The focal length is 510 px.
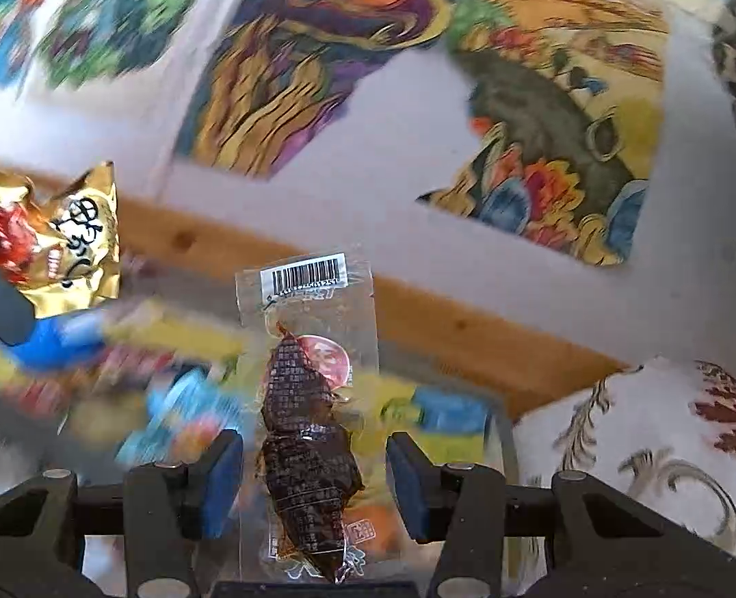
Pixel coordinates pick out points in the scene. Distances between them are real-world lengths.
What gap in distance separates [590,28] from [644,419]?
1.481 feet

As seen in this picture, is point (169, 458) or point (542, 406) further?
point (542, 406)

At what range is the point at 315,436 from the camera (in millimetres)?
139

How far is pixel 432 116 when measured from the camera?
0.530 m

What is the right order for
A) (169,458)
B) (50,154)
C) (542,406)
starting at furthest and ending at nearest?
(50,154)
(542,406)
(169,458)

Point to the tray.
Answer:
(501,432)

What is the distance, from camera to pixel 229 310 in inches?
18.87

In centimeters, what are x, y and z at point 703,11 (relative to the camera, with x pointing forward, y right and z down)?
(47.5, 44.2, -37.0)

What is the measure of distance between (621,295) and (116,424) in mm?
492

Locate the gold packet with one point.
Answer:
[70,261]

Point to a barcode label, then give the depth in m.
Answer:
[307, 277], 0.181 m

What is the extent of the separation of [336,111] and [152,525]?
532mm

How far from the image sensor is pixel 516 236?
0.523 m

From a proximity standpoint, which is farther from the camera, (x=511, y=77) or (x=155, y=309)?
(x=511, y=77)

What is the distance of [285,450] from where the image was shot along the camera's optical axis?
0.135m

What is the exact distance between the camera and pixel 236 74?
1.809ft

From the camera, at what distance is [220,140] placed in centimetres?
55.5

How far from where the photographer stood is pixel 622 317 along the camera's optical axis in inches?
20.00

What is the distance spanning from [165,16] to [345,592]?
699 millimetres

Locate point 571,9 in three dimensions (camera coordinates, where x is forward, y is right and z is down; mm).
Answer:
(507, 250, -344)
